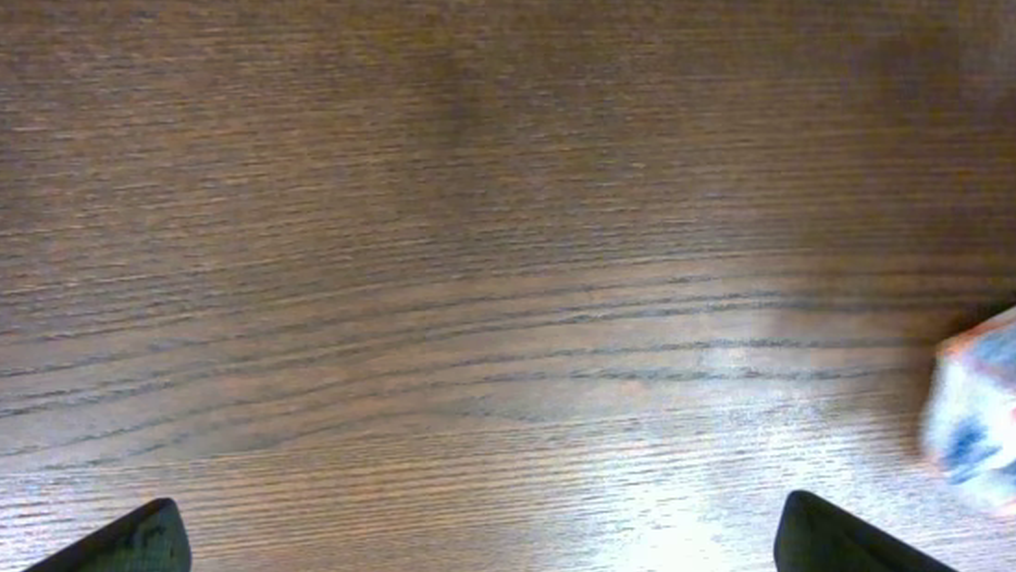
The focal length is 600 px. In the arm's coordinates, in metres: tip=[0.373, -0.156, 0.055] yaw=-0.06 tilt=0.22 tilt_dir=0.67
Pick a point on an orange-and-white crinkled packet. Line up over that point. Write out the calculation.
Orange-and-white crinkled packet: at (1000, 410)
Spot straight below the gripper: (442, 372)
Offset right in the image ≈ 0.168 m
Offset up in the image ≈ -0.019 m
Image right, in the arm's axes = (cos(yaw), sin(yaw)) = (cos(-0.06), sin(-0.06)) = (0.998, -0.060)
Image up, in the arm's axes = (-sin(yaw), cos(yaw)) = (0.060, 0.998)
Move = offset right * image right + offset up * image up = 0.168 * (0.998, -0.060) + (-0.019) * (0.060, 0.998) = (0.167, -0.029) m
Goal = tip + move = (0.373, -0.156) + (0.167, -0.029) = (0.540, -0.185) m
Length of the move = sqrt(0.167^2 + (-0.029)^2) = 0.169 m
Already lined up (within 0.02 m)? 0.169 >= 0.02, so no
